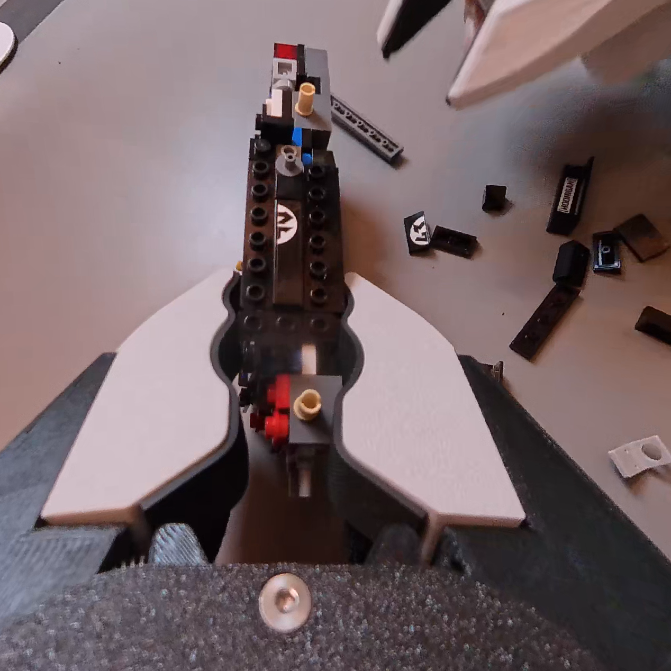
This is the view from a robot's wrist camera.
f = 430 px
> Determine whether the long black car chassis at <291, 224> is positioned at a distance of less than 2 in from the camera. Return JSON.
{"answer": false}
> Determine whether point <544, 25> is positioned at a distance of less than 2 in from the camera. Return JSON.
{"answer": false}
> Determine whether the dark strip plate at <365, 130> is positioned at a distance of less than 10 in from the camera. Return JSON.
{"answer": true}
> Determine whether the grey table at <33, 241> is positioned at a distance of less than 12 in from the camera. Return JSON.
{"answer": true}
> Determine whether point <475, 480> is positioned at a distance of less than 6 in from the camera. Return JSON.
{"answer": true}
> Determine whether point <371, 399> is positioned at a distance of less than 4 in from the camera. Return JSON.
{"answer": true}
